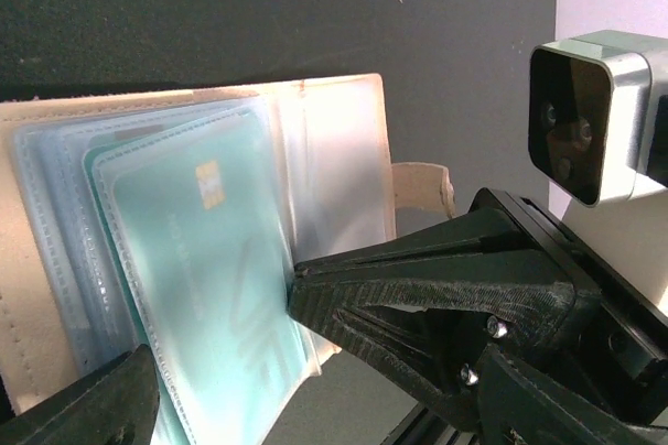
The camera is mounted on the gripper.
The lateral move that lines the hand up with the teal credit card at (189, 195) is 1.2 in left.
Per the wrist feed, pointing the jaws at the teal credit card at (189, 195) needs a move up.
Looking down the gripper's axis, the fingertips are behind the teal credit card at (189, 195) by 0.9 in.
